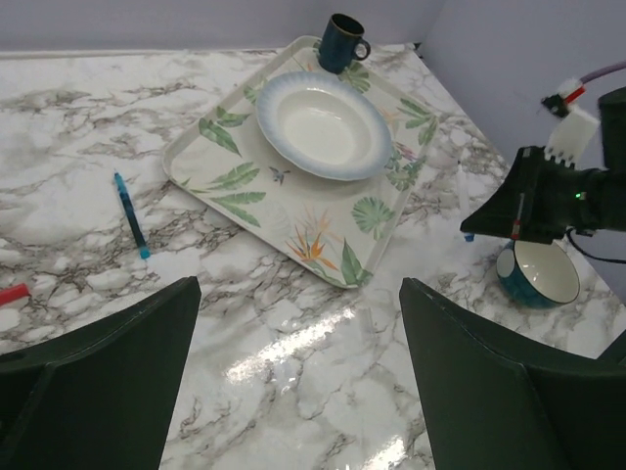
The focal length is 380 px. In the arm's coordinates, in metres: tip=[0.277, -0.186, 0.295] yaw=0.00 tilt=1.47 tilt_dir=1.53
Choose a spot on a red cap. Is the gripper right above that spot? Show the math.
Red cap: at (10, 294)
Spot straight below the gripper: (215, 411)
Error right in the picture ≈ -0.202 m
Error up in the picture ≈ 0.088 m
Picture right, in the arm's axes = (cos(yaw), sin(yaw)) = (cos(0.00), sin(0.00)) = (1.000, 0.000)
Picture up, in the arm's axes = (-sin(yaw), cos(yaw)) = (0.000, 1.000)
Move = error right × picture right + error up × picture up = -0.202 × (1.000, 0.000) + 0.088 × (0.000, 1.000) = (-0.202, 0.088) m
Target = tip + move = (0.277, -0.186) + (-0.202, 0.088) = (0.075, -0.098) m
Length of the move = √((-0.202)² + 0.088²) = 0.220 m
Lined up (within 0.02 m)? 0.220 ≥ 0.02, so no
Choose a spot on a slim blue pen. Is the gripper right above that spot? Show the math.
Slim blue pen: at (124, 196)
Spot straight below the gripper: (215, 411)
Error right in the picture ≈ -0.136 m
Error up in the picture ≈ 0.221 m
Picture right, in the arm's axes = (cos(yaw), sin(yaw)) = (cos(0.00), sin(0.00)) = (1.000, 0.000)
Picture up, in the arm's axes = (-sin(yaw), cos(yaw)) = (0.000, 1.000)
Move = error right × picture right + error up × picture up = -0.136 × (1.000, 0.000) + 0.221 × (0.000, 1.000) = (-0.136, 0.221) m
Target = tip + move = (0.277, -0.186) + (-0.136, 0.221) = (0.141, 0.035) m
Length of the move = √((-0.136)² + 0.221²) = 0.259 m
Lined up (within 0.02 m)? 0.259 ≥ 0.02, so no
